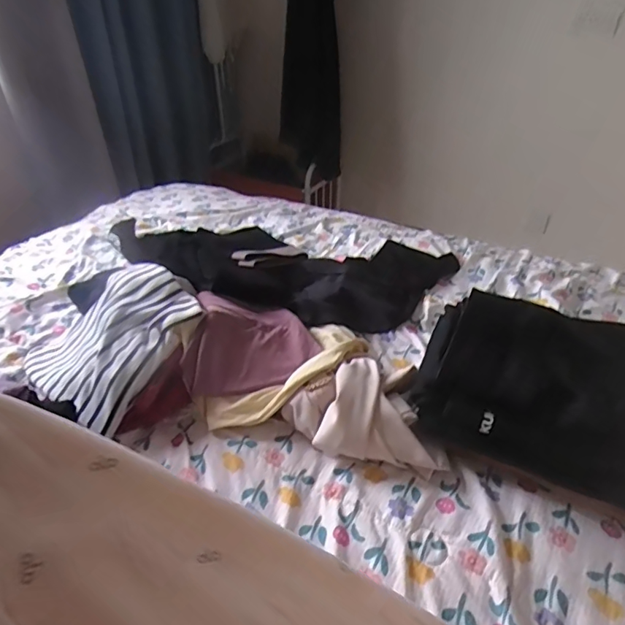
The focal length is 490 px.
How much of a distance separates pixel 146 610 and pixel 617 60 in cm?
221.9

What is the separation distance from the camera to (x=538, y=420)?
0.598 m

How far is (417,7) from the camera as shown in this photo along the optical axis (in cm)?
198.8

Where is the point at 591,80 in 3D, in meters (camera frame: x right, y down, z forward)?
(1.065, -0.886, 1.874)

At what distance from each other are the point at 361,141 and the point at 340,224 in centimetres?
110.2

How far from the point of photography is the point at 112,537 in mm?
413

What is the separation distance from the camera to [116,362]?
2.381 ft

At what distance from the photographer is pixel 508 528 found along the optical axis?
60.6cm

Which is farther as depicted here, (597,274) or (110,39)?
(110,39)

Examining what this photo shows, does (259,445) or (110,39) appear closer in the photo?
(259,445)

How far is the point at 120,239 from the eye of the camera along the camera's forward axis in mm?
1215

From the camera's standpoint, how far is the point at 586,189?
200.3cm

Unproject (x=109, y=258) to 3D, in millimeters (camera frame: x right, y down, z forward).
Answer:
(-482, -129, 1162)

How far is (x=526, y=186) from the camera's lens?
2.087 meters

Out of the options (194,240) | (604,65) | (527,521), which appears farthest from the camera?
(604,65)

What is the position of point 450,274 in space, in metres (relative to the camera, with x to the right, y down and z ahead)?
(0.306, -0.083, 1.088)

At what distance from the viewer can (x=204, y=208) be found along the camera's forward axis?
4.625ft

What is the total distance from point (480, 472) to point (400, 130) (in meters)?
1.865

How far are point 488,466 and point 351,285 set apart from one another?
1.425ft

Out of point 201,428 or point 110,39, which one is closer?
point 201,428

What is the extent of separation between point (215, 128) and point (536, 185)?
5.062 ft

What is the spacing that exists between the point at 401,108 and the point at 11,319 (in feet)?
5.968

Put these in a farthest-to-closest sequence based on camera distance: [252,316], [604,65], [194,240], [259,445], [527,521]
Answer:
1. [604,65]
2. [194,240]
3. [252,316]
4. [259,445]
5. [527,521]
